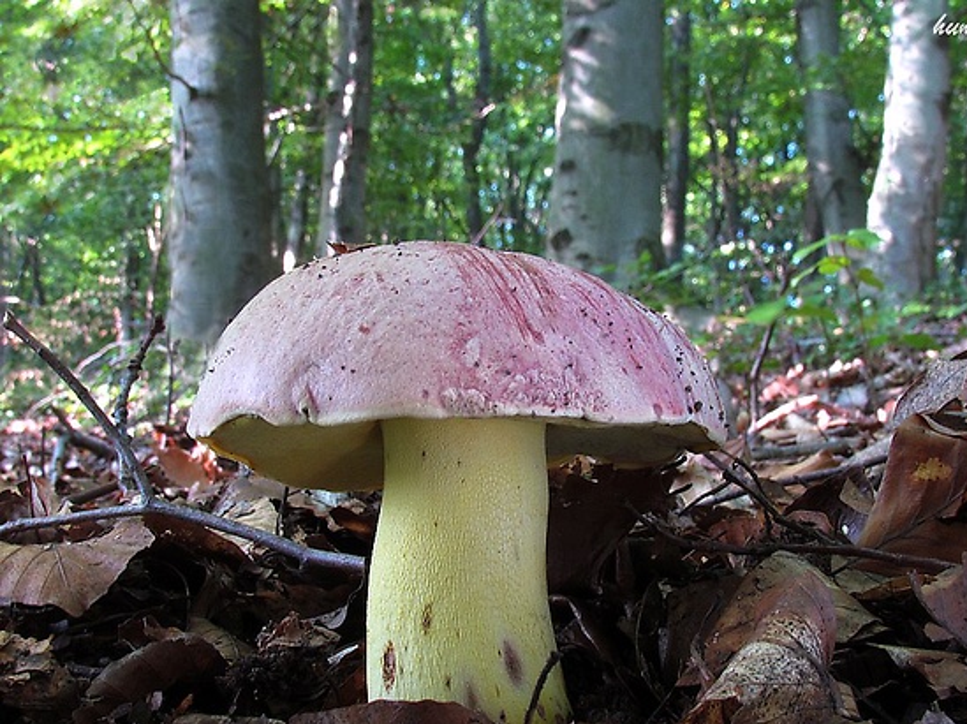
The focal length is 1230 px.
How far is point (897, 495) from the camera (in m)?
0.313
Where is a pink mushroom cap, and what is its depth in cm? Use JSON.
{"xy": [448, 363], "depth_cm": 24.6}
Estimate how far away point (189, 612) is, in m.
0.340
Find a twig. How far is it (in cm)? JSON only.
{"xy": [127, 390], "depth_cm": 35.6}
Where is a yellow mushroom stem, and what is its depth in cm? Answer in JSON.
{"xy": [464, 571], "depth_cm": 28.3}
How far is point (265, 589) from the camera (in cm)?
35.7
